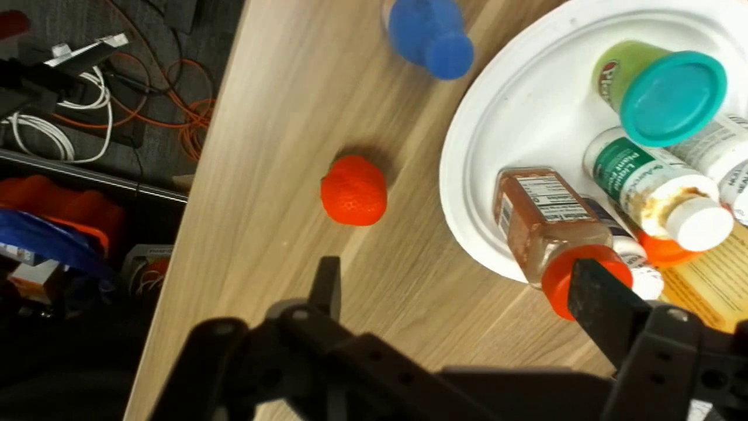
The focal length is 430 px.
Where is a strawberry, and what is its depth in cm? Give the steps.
Position in the image: (353, 189)
Opposite edges: (353, 155), (353, 225)
Span in pixels = 225 - 155 = 70 px
Physical span ≈ 4.5 cm
Depth = focal length × physical span / span in pixels = 430 × 4.5 / 70 = 27.6 cm
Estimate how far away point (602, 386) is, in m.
0.09
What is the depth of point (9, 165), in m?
1.37
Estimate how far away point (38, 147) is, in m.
1.42
